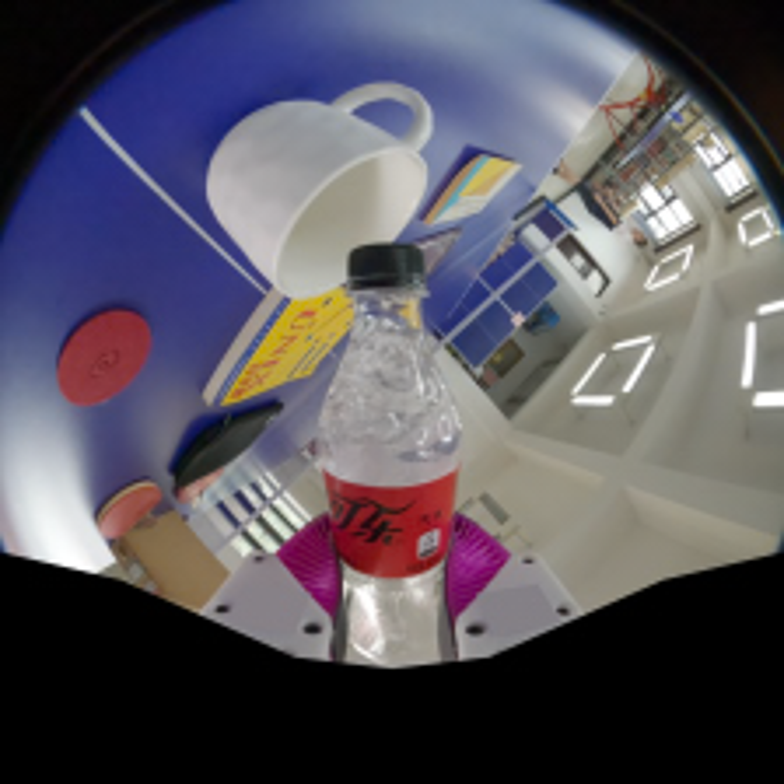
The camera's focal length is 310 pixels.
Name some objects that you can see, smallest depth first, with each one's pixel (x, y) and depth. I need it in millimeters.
- white mug: [295, 187], 87 mm
- yellow book: [285, 341], 354 mm
- yellow book: [481, 180], 360 mm

